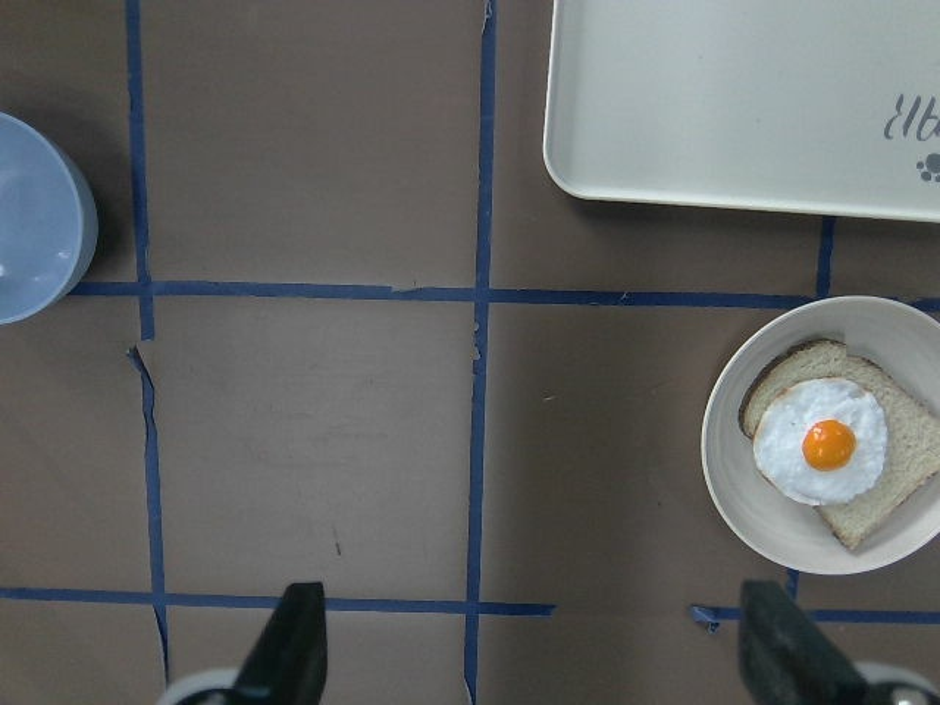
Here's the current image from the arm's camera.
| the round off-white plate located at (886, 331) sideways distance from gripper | right 11 inches |
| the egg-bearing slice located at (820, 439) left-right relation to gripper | right |
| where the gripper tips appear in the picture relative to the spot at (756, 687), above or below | above |
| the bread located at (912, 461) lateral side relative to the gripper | right |
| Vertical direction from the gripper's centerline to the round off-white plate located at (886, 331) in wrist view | up |
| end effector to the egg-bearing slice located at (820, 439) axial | 12 inches |
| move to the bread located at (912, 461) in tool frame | right 12 inches, down 2 inches, forward 12 inches |
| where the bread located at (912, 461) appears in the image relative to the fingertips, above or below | above |
